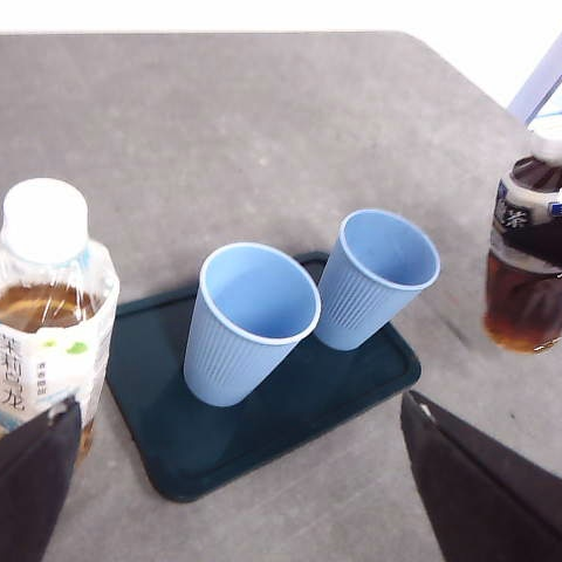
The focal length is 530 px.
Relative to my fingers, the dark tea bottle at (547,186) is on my right.
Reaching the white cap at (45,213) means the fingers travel 79 mm left, 22 mm up and 102 mm forward.
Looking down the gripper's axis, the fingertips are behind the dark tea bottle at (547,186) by 287 mm.
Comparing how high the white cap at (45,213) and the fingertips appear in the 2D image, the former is higher.
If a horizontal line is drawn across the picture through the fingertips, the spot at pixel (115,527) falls below it.
